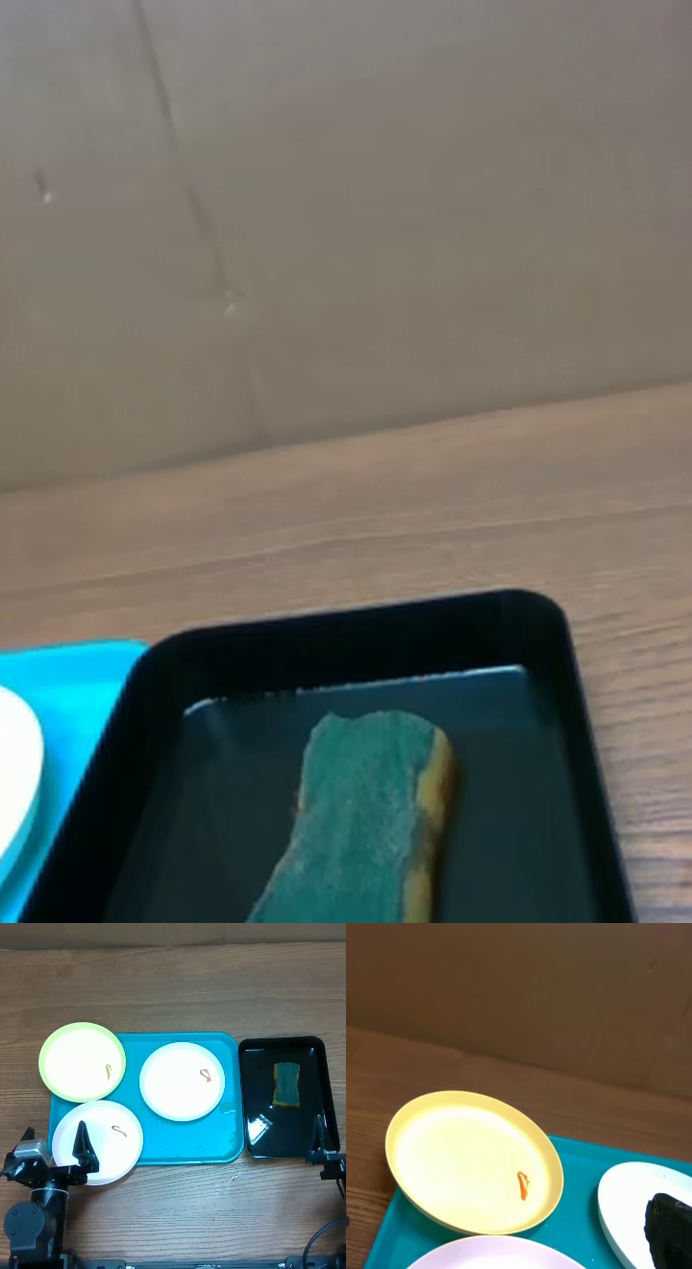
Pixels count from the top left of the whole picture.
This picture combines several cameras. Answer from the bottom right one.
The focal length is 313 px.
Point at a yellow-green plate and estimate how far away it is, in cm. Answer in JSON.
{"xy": [474, 1158], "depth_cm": 33.8}
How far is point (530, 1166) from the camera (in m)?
0.345
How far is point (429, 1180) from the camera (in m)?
0.301
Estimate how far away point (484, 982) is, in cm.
54.6
